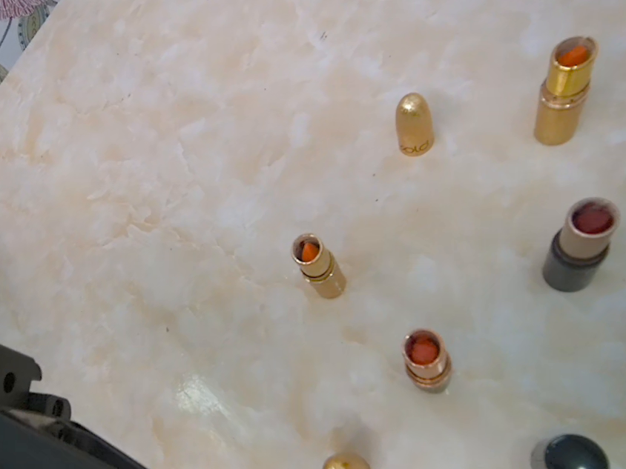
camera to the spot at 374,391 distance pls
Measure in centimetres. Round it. That's 29 centimetres.
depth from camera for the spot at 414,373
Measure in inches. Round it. Around 10 inches.
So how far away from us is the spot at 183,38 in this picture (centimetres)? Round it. Roughly 43 centimetres.
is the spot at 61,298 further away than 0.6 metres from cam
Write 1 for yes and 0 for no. 0
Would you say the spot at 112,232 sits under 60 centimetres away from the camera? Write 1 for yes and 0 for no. 1
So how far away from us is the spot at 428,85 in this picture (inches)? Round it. It's about 14 inches away.
